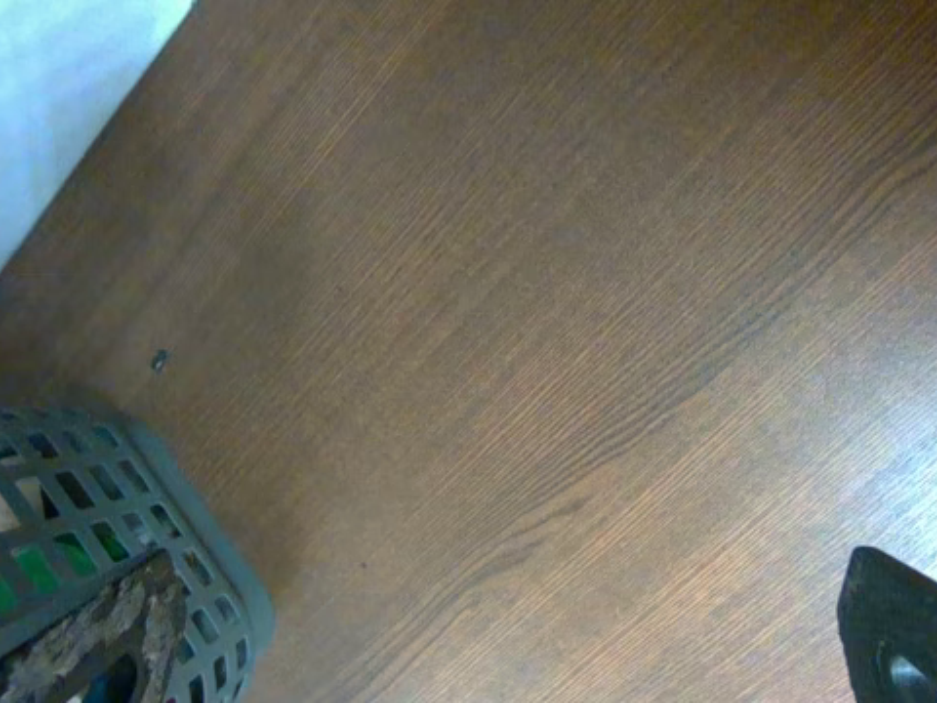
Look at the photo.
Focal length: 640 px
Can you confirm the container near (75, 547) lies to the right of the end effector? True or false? false
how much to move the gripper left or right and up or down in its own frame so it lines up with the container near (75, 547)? left by 9.7 in and down by 6.8 in
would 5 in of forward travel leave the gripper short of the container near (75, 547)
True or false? true
